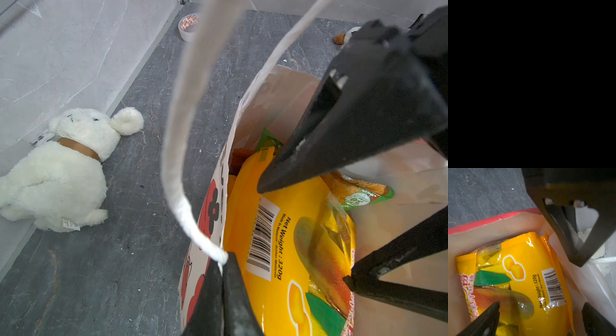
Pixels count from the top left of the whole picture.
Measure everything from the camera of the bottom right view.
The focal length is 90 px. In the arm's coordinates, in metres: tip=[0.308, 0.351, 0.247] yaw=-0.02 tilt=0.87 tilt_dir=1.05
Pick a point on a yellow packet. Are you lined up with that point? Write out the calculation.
Yellow packet: at (537, 258)
Where the gripper would land if it went straight down: (532, 301)
Error right in the image ≈ 0.000 m
Error up in the image ≈ 0.048 m
Image right, in the arm's axes = (cos(yaw), sin(yaw)) = (cos(-0.02), sin(-0.02)) = (1.000, -0.020)
Image up, in the arm's axes = (-sin(yaw), cos(yaw)) = (0.020, 1.000)
Move = error right · image right + error up · image up = 0.000 · (1.000, -0.020) + 0.048 · (0.020, 1.000) = (0.001, 0.048) m
Target = tip + move = (0.308, 0.351) + (0.001, 0.048) = (0.309, 0.399) m
Length of the move = √(0.001² + 0.048²) = 0.048 m
Lined up (within 0.02 m)? 0.048 ≥ 0.02, so no
